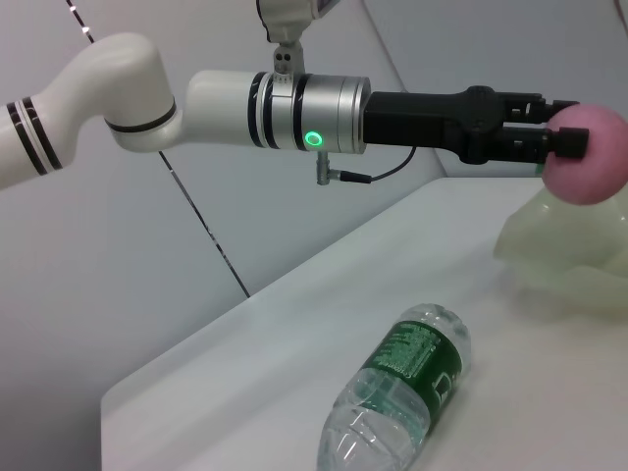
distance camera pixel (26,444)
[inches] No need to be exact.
31 inches.
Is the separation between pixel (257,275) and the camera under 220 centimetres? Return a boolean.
True
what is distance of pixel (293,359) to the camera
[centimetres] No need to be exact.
61 centimetres.
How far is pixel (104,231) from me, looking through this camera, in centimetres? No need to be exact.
81 centimetres.
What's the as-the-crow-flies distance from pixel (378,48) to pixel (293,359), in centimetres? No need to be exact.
51 centimetres.
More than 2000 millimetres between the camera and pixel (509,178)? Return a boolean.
False
